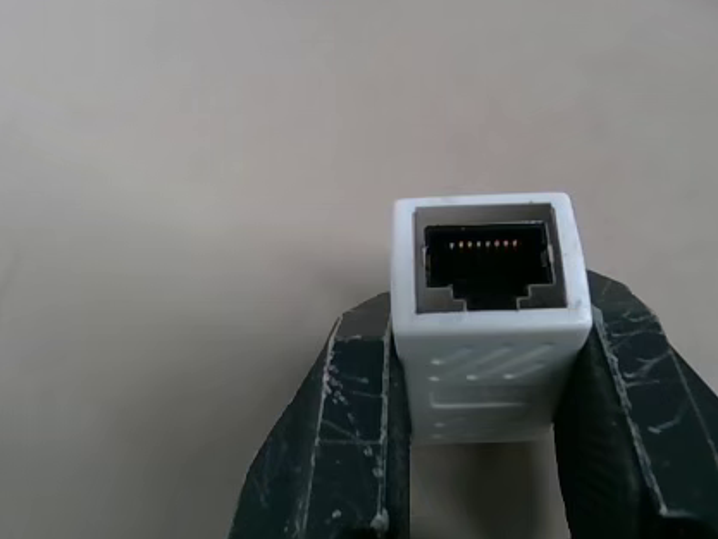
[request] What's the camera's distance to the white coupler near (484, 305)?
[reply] Depth: 8.0 cm.
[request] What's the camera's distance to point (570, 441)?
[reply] Depth: 8.1 cm.
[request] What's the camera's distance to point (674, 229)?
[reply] Depth: 11.9 cm.
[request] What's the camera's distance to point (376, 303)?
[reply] Depth: 8.7 cm.
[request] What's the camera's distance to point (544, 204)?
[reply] Depth: 8.3 cm.
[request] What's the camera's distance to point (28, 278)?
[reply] Depth: 12.0 cm.
